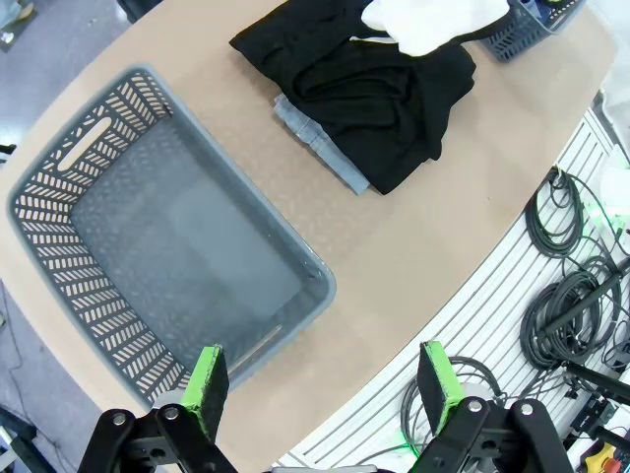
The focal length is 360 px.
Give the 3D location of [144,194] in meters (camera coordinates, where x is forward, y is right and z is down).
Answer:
(0.409, -0.211, -0.054)

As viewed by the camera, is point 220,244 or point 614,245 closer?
point 220,244

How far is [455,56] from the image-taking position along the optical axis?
1.216ft

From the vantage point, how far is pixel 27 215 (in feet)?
1.012

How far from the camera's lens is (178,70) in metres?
0.419

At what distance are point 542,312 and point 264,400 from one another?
54.9 cm

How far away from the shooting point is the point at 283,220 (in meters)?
0.301

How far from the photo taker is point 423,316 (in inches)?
17.29

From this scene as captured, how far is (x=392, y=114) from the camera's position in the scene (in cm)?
38.1

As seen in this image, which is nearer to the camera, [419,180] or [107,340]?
[107,340]

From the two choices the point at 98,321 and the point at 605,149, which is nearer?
the point at 98,321

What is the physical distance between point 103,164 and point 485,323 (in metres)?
0.669

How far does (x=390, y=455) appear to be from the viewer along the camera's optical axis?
21.90 inches

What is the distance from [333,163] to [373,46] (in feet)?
0.473

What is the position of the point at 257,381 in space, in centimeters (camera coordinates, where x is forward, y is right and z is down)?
(42.0, -7.0, 18.1)

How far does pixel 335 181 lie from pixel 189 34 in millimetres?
294

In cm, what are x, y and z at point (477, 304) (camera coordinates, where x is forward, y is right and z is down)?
(59.4, 30.1, 12.2)

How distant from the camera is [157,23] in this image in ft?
1.368

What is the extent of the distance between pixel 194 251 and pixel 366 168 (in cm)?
22.7

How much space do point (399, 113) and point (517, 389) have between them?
1.958ft

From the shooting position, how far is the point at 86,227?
402 millimetres

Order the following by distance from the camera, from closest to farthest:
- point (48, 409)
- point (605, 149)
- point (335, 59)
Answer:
point (335, 59) < point (605, 149) < point (48, 409)

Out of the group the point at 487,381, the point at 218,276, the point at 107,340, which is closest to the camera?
the point at 107,340
